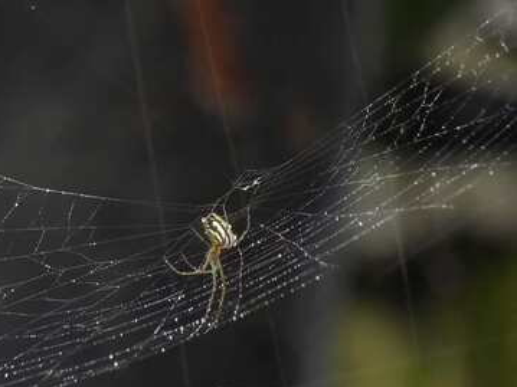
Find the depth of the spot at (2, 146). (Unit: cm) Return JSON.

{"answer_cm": 16.9}

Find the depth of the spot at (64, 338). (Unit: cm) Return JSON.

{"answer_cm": 18.1}

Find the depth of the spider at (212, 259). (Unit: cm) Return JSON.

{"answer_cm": 18.3}

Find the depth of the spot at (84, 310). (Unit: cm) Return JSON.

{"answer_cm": 18.2}

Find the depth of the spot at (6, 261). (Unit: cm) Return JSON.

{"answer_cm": 17.3}

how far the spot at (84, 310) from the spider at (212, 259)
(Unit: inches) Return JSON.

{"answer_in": 0.7}

